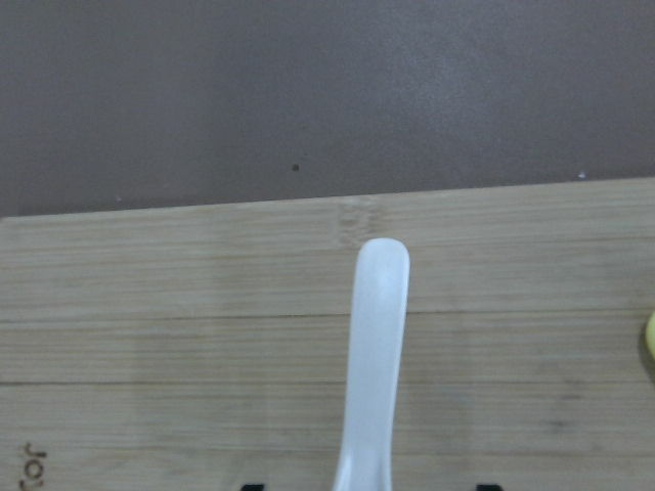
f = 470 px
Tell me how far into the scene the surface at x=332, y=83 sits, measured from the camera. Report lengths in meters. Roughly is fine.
0.19
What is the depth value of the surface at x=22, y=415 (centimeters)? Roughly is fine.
17
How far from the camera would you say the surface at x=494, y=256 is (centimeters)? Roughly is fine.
16
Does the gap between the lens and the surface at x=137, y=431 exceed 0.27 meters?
No
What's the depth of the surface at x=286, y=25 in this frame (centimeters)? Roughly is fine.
20
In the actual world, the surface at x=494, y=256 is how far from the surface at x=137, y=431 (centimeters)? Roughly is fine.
14
